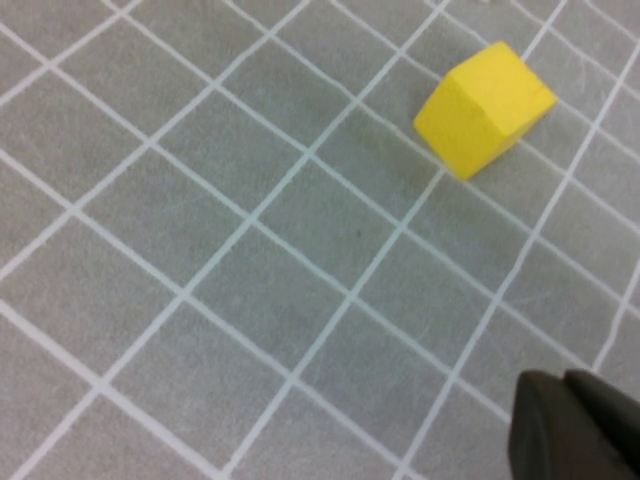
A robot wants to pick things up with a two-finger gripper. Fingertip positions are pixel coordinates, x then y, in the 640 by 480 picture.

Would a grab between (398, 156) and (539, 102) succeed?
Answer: Yes

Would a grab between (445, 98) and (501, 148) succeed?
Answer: No

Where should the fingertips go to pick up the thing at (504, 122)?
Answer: [[426, 82], [520, 165]]

